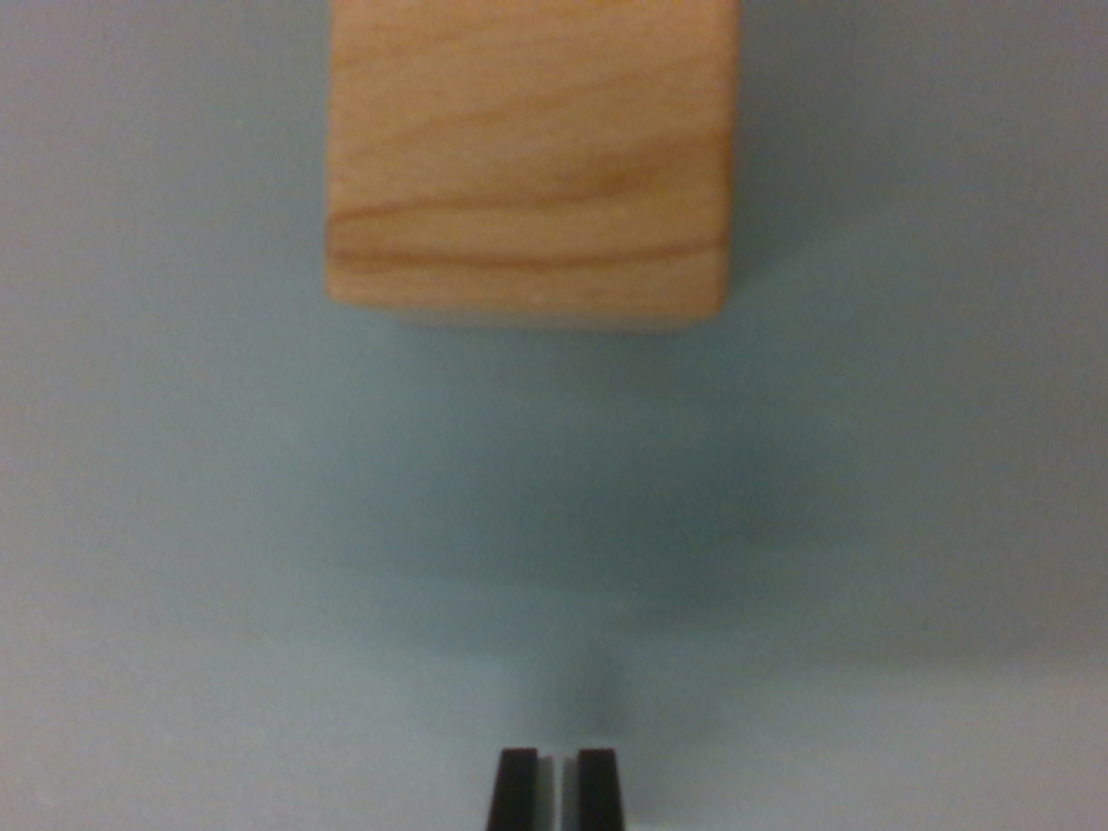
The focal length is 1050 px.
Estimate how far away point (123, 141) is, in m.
0.157
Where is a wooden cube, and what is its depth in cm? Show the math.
Location: (530, 161)
Endpoints: (326, 152), (732, 166)
Span in the image = sqrt((732 - 326)**2 + (166 - 152)**2) = 406 px
True span ~ 4.4 cm
Depth = focal length * true span / span in the image = 1050 * 4.4 / 406 = 11.4 cm
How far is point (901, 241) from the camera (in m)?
0.159
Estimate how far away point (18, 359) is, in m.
0.159
